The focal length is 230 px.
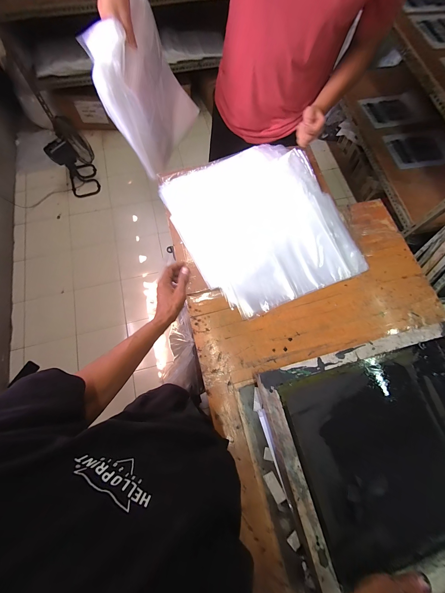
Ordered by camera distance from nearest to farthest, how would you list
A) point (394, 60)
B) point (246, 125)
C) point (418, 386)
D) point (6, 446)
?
point (6, 446), point (418, 386), point (246, 125), point (394, 60)

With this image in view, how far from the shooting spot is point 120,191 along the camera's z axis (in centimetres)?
167.4

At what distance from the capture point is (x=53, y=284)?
1.41 metres

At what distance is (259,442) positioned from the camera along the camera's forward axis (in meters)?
0.57

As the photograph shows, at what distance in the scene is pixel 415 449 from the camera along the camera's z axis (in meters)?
0.55

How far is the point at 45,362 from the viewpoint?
4.179 feet

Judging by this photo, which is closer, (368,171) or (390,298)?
(390,298)

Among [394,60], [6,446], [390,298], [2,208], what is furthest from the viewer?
[394,60]

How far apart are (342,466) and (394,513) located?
5.34 inches

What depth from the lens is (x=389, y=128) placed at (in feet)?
4.66

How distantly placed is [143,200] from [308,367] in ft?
5.21

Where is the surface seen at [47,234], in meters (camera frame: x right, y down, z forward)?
(-1.123, -0.401, 1.505)

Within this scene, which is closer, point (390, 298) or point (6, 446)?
point (6, 446)

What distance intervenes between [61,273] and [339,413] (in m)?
1.58

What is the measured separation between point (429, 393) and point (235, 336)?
51.8cm

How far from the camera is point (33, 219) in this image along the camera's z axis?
1530mm

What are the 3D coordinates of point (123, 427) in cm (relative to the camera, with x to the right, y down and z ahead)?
(-11.1, 14.7, 26.3)

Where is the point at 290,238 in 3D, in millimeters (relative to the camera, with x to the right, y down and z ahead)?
(210, -181, 727)

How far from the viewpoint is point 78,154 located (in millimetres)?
1570

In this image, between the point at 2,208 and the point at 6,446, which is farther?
the point at 2,208

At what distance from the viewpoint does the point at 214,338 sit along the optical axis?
644 mm

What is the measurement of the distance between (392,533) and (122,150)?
2.27 meters

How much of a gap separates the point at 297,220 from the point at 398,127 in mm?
1302
